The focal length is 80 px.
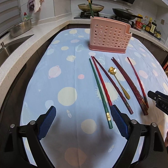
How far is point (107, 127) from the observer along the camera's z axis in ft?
0.509

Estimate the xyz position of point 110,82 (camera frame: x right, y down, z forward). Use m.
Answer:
(0.081, -0.005, 0.229)

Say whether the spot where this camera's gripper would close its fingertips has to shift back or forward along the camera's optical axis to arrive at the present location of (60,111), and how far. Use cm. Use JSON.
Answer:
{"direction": "forward", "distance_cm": 4.4}

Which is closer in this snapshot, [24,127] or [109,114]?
[24,127]

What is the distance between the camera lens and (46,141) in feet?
0.425

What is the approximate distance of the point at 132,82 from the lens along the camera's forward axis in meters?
0.227

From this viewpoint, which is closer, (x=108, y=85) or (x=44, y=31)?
(x=108, y=85)

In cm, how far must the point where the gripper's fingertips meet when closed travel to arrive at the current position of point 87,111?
5.7

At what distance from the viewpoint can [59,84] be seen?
218 millimetres

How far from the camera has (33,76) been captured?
9.14 inches

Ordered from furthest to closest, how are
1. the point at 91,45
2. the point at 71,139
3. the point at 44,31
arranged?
the point at 44,31, the point at 91,45, the point at 71,139

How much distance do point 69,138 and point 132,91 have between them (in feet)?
0.709

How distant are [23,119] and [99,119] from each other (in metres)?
0.199

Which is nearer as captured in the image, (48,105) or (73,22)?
(48,105)

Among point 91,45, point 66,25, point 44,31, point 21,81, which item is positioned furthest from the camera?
point 66,25

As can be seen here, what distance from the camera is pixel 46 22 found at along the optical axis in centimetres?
56.8

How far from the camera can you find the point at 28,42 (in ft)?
0.916

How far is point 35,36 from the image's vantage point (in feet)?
1.072

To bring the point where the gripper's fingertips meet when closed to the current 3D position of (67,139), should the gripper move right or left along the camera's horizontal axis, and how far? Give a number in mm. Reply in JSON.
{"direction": "left", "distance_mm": 32}

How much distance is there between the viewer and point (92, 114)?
17.5 cm

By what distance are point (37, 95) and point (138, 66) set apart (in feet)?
1.284

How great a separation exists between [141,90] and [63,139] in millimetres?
266

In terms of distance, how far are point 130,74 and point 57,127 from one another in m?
0.284

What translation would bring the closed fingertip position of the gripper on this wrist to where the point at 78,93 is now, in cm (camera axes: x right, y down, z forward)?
(-1.1, -0.9, 7.3)

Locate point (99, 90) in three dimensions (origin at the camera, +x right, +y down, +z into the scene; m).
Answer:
(0.042, 0.018, 0.211)

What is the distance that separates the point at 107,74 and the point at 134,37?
2.379 ft

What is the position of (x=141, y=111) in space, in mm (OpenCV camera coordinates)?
(166, 78, 175)
